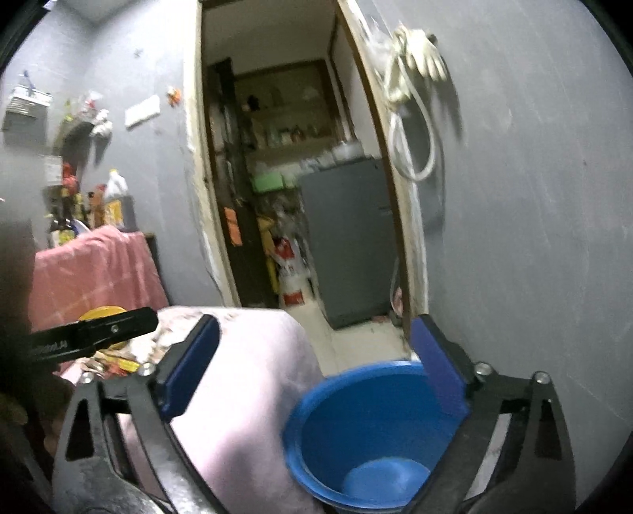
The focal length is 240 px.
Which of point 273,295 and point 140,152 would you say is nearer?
point 140,152

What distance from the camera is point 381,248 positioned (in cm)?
119.8

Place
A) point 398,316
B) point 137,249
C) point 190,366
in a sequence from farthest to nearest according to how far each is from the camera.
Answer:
point 398,316, point 137,249, point 190,366

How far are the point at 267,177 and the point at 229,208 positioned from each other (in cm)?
48.8

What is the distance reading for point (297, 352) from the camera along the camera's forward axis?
14.76 inches

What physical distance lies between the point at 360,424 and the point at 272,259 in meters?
1.443

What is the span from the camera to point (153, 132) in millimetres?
698

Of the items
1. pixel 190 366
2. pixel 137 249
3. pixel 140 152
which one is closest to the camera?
pixel 190 366

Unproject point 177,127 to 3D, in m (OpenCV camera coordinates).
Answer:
(-0.493, -0.454, 0.708)

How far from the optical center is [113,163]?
2.299 feet

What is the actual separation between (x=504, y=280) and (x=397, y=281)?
0.717 metres

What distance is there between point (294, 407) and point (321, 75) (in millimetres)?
2325

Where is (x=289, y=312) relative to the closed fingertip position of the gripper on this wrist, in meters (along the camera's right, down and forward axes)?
(-0.160, 0.386, 1.525)

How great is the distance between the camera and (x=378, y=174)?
115.0cm

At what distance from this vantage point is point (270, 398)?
0.236m

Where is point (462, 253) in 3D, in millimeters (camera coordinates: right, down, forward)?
(501, 6, 699)

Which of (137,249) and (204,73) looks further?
(204,73)

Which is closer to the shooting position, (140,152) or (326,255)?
(140,152)

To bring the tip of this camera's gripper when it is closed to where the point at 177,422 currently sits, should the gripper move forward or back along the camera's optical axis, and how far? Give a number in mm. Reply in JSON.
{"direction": "forward", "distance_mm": 55}

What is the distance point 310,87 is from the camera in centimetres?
182.9

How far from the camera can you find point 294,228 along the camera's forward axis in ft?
5.764

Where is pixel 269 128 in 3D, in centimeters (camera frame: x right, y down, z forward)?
(-36.7, -107.3, 190.4)

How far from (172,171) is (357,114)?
135.7 cm

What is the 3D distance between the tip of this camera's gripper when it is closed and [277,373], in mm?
199

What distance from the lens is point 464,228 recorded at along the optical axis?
26.10 inches

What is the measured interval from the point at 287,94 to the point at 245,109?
40.6 cm

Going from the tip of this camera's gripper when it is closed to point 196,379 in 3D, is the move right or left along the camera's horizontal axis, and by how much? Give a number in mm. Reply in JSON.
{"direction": "left", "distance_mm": 49}
